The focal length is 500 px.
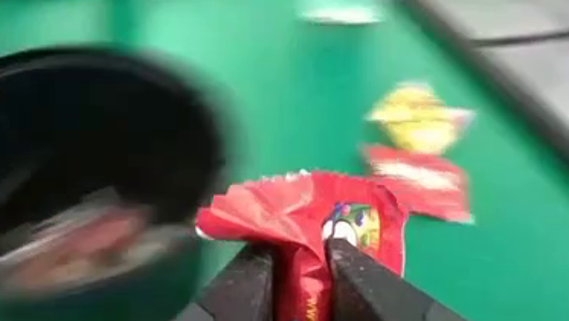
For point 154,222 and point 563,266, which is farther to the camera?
point 563,266

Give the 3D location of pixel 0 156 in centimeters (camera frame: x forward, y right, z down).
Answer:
(30.5, -18.1, -0.3)

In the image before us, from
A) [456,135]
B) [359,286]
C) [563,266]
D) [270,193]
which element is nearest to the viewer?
[359,286]

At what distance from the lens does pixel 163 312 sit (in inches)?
10.35

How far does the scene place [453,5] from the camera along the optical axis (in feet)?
8.55

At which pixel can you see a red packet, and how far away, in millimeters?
(307, 291), 94 millimeters

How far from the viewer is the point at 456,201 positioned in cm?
43.1

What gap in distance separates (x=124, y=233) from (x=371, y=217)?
261 millimetres

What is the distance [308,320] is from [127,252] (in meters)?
0.26

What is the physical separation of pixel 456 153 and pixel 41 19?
0.48 m

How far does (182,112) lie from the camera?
31.1 centimetres

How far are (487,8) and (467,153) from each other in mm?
2414

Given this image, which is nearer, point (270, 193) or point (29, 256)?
point (270, 193)

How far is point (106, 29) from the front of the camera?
1.854ft

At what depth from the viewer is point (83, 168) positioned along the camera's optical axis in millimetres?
349

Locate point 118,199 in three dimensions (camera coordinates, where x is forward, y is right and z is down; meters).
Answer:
(0.360, -0.124, 0.029)

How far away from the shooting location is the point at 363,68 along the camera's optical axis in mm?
568

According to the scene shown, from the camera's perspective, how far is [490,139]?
0.50 metres
